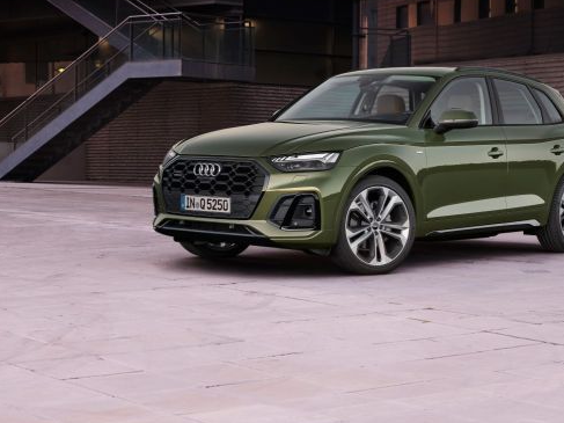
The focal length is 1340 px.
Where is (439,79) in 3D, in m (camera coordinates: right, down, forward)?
(1.37, -1.15, 11.61)

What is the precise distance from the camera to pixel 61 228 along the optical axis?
1564 centimetres

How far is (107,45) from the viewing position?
3097 cm

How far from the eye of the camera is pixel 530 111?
12533mm

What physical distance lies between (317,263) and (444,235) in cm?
112

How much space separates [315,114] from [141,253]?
2.15 m

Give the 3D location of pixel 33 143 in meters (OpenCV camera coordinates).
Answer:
(-5.88, -1.61, 31.50)

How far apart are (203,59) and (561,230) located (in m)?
17.9

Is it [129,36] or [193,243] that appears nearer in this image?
[193,243]

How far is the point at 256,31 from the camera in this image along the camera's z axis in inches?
1348

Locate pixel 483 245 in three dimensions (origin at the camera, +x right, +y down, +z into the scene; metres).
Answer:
(2.10, 0.35, 13.97)

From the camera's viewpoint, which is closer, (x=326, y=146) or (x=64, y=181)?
(x=326, y=146)

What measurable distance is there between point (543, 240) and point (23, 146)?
2088cm

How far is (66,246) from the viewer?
43.4 feet

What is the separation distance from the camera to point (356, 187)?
10.4 m

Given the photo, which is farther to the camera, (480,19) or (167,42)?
(167,42)

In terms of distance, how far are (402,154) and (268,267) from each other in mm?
1540

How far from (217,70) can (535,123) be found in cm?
1813

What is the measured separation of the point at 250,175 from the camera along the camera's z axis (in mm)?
10192

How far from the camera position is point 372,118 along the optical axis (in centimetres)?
1129

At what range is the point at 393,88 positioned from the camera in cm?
1163

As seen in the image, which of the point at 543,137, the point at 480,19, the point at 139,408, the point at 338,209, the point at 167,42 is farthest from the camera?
the point at 167,42

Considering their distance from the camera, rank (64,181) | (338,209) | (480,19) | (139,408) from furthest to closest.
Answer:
(64,181) → (480,19) → (338,209) → (139,408)
